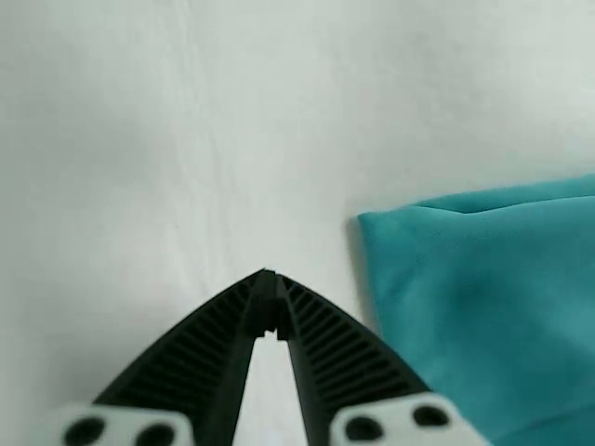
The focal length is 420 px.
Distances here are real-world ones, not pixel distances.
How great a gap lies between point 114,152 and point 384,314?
15.2cm

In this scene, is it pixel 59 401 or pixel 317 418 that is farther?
pixel 59 401

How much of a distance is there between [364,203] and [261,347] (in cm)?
9.0

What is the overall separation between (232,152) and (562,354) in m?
0.19

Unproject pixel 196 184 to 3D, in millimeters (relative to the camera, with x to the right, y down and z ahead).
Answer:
(-43, -16, 200)

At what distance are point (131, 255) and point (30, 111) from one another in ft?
0.26

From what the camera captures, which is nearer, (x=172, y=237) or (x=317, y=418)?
(x=317, y=418)

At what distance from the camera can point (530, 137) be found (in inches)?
7.57

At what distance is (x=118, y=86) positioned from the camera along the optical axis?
0.19m

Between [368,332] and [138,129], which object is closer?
[368,332]

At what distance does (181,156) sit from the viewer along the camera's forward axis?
197mm

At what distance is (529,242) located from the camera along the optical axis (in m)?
0.20

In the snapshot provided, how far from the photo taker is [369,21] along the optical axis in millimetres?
185

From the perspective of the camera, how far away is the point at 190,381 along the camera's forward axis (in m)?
0.09

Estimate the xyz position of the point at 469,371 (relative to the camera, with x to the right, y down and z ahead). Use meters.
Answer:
(0.094, 0.080, 0.220)

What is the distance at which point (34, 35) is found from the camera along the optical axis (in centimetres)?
18.5

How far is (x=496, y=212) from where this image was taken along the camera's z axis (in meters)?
0.20

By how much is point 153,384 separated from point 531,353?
0.20 m

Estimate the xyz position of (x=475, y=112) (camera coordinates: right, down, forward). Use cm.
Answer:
(8.4, -4.7, 19.1)

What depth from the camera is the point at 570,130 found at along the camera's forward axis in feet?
0.62

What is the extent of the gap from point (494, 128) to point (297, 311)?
5.45 inches
